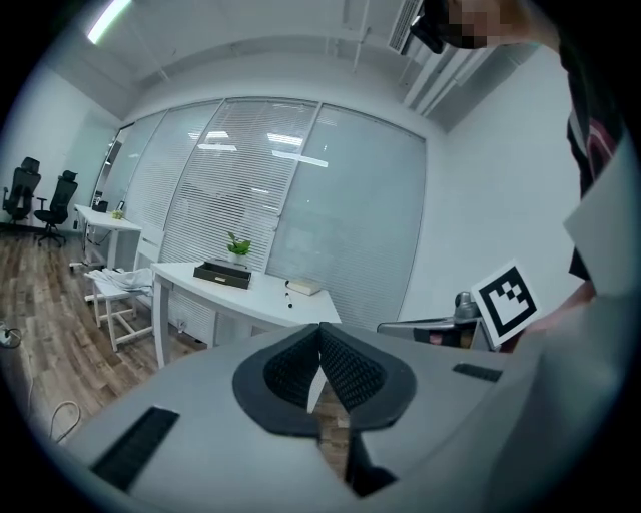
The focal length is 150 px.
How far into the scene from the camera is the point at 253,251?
1.060 m

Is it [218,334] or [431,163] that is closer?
[218,334]

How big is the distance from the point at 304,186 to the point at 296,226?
316 millimetres

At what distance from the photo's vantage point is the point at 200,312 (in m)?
1.012

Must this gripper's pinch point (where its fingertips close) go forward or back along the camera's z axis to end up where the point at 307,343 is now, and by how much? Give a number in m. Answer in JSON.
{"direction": "back", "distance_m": 0.020}

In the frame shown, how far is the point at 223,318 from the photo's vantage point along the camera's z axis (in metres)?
1.021

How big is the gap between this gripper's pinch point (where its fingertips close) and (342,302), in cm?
102.4

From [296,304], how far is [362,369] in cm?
58.7

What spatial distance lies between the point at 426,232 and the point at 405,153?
74.8 centimetres

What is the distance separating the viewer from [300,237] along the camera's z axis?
107.5cm

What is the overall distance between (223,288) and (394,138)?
172.0cm

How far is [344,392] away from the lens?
0.236ft

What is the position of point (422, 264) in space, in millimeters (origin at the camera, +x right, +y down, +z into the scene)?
(842, 89, 1087)

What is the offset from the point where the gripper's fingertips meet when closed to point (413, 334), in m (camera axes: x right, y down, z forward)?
(0.103, 0.042, 0.038)

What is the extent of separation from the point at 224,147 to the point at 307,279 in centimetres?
137.6

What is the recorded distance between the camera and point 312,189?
108.5 cm

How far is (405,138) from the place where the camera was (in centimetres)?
112.7

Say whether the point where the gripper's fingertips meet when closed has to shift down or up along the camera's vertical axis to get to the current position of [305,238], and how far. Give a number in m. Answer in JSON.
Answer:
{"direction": "up", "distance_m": 0.155}

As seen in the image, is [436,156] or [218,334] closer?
[218,334]

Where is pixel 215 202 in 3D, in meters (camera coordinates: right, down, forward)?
(-0.837, -0.410, 1.060)

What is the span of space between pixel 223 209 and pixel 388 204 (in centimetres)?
130.1

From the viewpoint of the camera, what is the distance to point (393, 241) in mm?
1095

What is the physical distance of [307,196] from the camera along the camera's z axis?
1083 millimetres

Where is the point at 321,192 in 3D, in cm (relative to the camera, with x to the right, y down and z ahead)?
(1.8, -45.3, 108.7)
